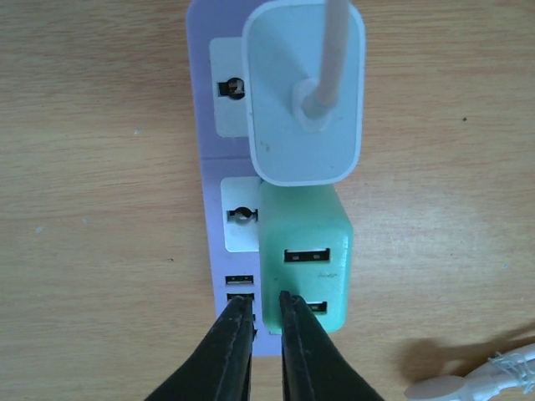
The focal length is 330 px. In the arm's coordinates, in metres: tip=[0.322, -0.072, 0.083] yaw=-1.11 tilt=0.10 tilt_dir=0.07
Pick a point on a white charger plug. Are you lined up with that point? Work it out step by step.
White charger plug: at (303, 121)
Going straight down, the gripper lands at: (267, 313)
Gap right in the picture ≈ 0.009 m
Gap up in the picture ≈ 0.055 m
Picture right, in the arm's axes = (cos(yaw), sin(yaw)) = (cos(-1.11), sin(-1.11)) = (0.445, -0.896)
Picture up, in the arm's axes = (-sin(yaw), cos(yaw)) = (0.896, 0.445)
Move = gap right × picture right + gap up × picture up = 0.009 × (0.445, -0.896) + 0.055 × (0.896, 0.445) = (0.053, 0.016) m
Goal = tip + move = (0.322, -0.072) + (0.053, 0.016) = (0.375, -0.056) m
Length of the move = √(0.053² + 0.016²) = 0.055 m
Lined up (within 0.02 m)? 0.055 ≥ 0.02, so no
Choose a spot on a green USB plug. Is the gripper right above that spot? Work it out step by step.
Green USB plug: at (305, 229)
Going straight down, the gripper lands at: (267, 313)
Gap right in the picture ≈ 0.010 m
Gap up in the picture ≈ 0.027 m
Picture right, in the arm's axes = (cos(yaw), sin(yaw)) = (cos(-1.11), sin(-1.11)) = (0.445, -0.896)
Picture up, in the arm's axes = (-sin(yaw), cos(yaw)) = (0.896, 0.445)
Move = gap right × picture right + gap up × picture up = 0.010 × (0.445, -0.896) + 0.027 × (0.896, 0.445) = (0.029, 0.003) m
Goal = tip + move = (0.322, -0.072) + (0.029, 0.003) = (0.351, -0.069) m
Length of the move = √(0.029² + 0.003²) = 0.029 m
Lined up (within 0.02 m)? 0.029 ≥ 0.02, so no
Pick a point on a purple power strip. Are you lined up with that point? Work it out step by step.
Purple power strip: at (211, 20)
Going straight down, the gripper lands at: (267, 313)
Gap right in the picture ≈ -0.017 m
Gap up in the picture ≈ 0.082 m
Picture right, in the arm's axes = (cos(yaw), sin(yaw)) = (cos(-1.11), sin(-1.11)) = (0.445, -0.896)
Picture up, in the arm's axes = (-sin(yaw), cos(yaw)) = (0.896, 0.445)
Move = gap right × picture right + gap up × picture up = -0.017 × (0.445, -0.896) + 0.082 × (0.896, 0.445) = (0.066, 0.052) m
Goal = tip + move = (0.322, -0.072) + (0.066, 0.052) = (0.388, -0.020) m
Length of the move = √(0.066² + 0.052²) = 0.084 m
Lined up (within 0.02 m)? 0.084 ≥ 0.02, so no
